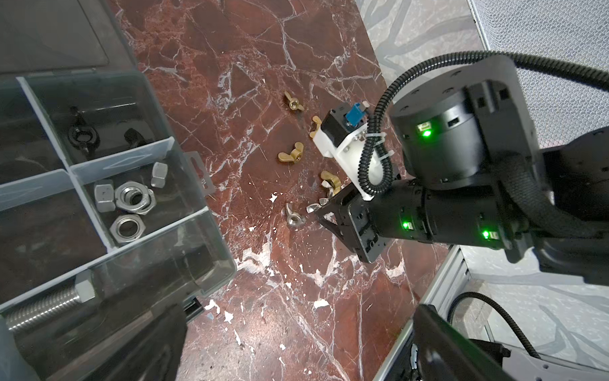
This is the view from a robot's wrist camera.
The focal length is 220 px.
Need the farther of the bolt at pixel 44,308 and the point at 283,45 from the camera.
The point at 283,45 sits farther back.

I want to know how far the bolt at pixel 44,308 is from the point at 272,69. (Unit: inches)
I get 13.7 in.

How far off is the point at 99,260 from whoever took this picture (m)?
I'd say 0.154 m.

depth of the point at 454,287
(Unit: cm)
It's roughly 55.4 cm from the lens.

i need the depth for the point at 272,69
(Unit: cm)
The depth is 34.9 cm.

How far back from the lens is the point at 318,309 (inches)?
Maybe 12.6 in.

